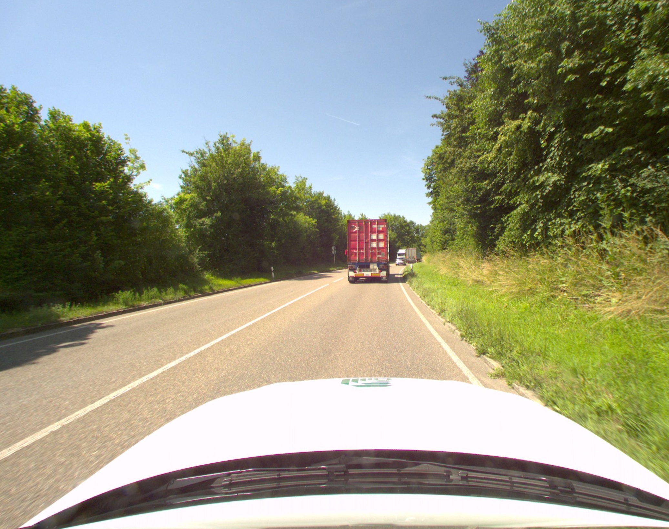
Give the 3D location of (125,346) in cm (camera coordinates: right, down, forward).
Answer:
(-358, 139, 580)

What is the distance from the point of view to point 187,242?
22.7 meters

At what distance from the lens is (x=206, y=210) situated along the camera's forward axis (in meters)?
24.8

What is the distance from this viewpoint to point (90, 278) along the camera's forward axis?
42.2 feet

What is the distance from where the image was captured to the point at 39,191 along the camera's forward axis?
37.5 ft

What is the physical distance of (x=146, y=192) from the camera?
1647 centimetres

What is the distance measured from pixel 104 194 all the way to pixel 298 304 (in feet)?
31.3

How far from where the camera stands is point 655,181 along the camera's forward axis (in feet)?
16.9

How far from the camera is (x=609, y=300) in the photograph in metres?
5.14

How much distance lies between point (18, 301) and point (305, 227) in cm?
3304

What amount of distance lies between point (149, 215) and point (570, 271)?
58.5 ft

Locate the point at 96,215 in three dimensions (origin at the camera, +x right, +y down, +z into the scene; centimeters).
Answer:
(-898, -185, 1274)

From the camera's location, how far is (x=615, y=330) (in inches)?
181

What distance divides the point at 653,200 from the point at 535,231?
3015 millimetres

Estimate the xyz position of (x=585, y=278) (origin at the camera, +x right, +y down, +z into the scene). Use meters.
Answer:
(5.26, 0.29, 6.11)

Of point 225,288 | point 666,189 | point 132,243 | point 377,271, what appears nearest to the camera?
point 666,189

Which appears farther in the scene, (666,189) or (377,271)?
(377,271)

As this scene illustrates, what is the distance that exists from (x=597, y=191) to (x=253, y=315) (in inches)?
342

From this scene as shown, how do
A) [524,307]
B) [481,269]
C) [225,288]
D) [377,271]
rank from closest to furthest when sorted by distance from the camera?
[524,307] < [481,269] < [225,288] < [377,271]

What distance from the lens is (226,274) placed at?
76.1 ft

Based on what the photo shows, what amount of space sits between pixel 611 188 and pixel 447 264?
558 inches

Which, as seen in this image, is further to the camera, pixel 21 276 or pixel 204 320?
pixel 21 276

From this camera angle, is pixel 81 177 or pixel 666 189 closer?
pixel 666 189
